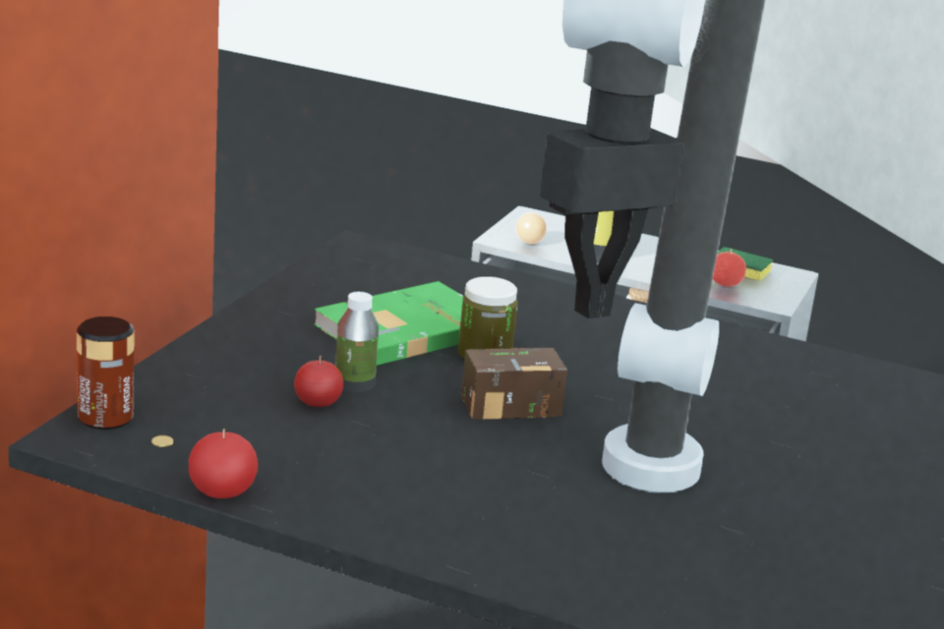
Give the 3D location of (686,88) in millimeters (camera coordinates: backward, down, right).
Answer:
(-1821, -254, 242)

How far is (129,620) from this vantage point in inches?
108.66

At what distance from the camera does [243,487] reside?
1.790 meters

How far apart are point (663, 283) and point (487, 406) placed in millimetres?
309

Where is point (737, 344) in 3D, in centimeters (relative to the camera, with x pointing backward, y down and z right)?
(-231.7, 4.3, 37.9)

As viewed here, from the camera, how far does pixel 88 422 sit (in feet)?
6.312

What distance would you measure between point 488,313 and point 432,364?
0.106 meters

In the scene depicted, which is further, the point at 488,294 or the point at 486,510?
the point at 488,294

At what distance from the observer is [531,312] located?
2.359 m

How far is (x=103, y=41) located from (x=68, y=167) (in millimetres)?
186

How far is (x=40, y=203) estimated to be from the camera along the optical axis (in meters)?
2.245

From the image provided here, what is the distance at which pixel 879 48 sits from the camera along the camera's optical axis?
561.8 cm

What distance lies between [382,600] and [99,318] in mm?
1528

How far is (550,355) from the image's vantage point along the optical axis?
6.786 feet

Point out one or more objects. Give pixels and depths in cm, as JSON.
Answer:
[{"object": "jar", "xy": [488, 314], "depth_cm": 214.1}, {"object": "book", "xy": [406, 320], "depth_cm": 223.4}]

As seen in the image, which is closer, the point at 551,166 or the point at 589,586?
the point at 551,166

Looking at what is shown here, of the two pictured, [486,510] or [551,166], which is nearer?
[551,166]

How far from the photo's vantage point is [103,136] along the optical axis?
7.703ft
